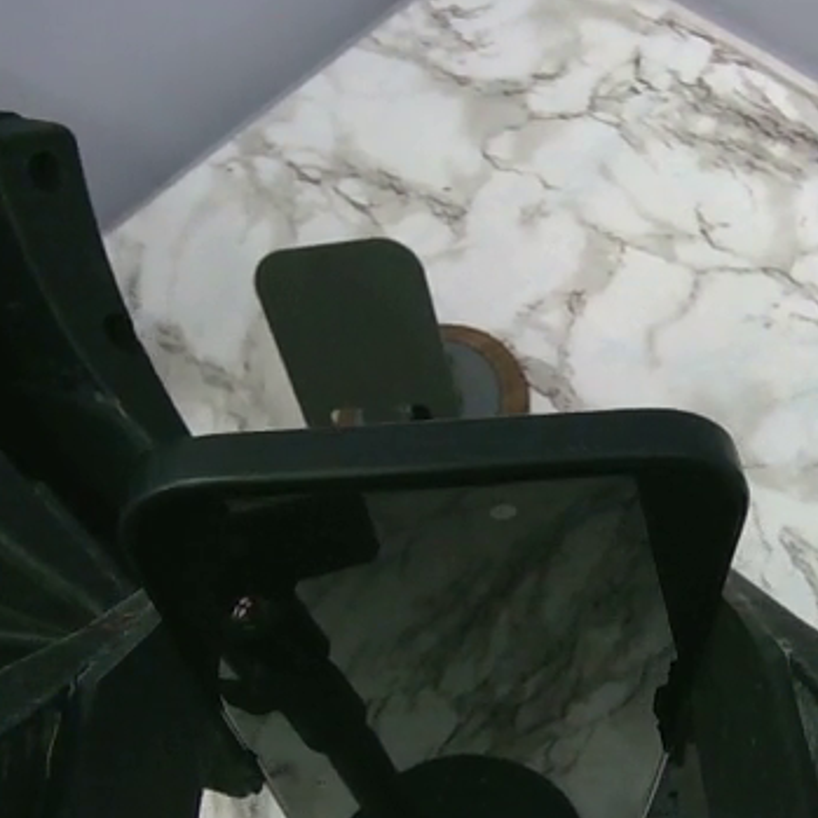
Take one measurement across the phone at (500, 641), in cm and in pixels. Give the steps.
Physical span ≈ 6.7 cm
Endpoints: (190, 657), (707, 631)
Span in pixels = √((707 − 190)² + (657 − 631)²) = 518 px
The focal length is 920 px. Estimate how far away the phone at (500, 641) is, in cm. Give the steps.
Distance = focal length × physical span / span in pixels = 920 × 6.7 / 518 = 11.9 cm
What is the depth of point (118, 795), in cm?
10.2
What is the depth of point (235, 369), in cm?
48.1
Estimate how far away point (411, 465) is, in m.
0.10
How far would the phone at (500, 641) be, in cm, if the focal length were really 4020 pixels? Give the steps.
Distance = focal length × physical span / span in pixels = 4020 × 6.7 / 518 = 52.0 cm
